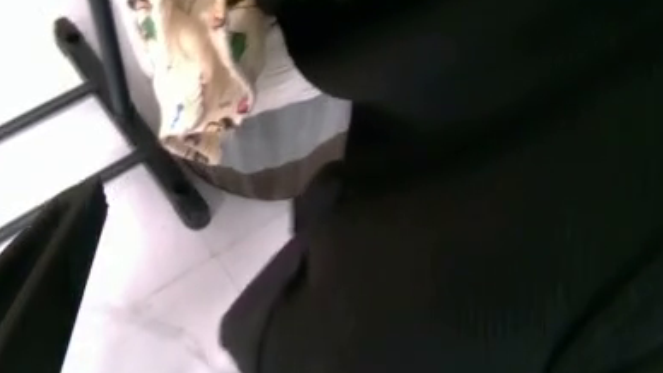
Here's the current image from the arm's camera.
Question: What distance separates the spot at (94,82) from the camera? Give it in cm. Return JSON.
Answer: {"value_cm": 81}

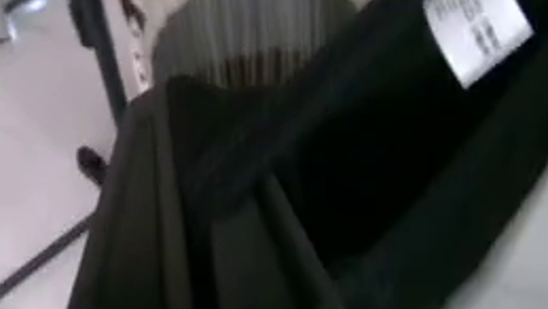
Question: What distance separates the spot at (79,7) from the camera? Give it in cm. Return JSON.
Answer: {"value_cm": 74}

